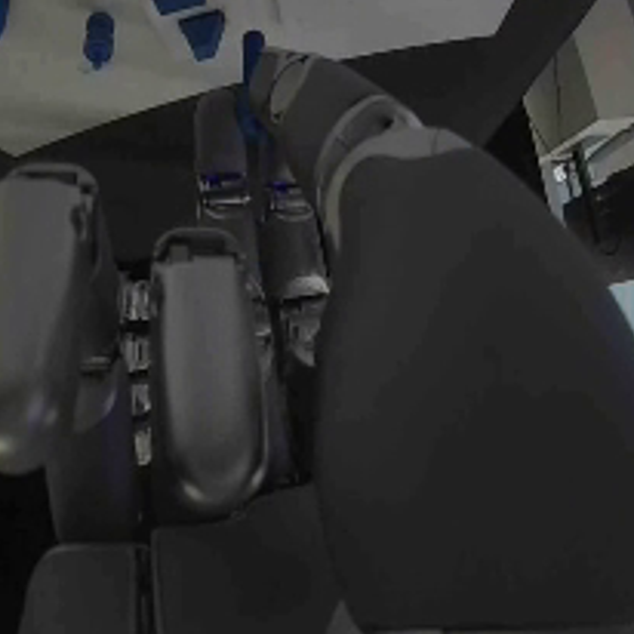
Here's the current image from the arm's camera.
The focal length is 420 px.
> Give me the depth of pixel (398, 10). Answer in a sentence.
Pixel (398, 10) sits 21.5 centimeters from the camera.
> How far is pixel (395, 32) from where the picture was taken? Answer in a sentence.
The distance from the camera to pixel (395, 32) comes out to 23.6 centimeters.
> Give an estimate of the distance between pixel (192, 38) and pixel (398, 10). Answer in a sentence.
The straight-line distance between pixel (192, 38) and pixel (398, 10) is 12.3 centimeters.
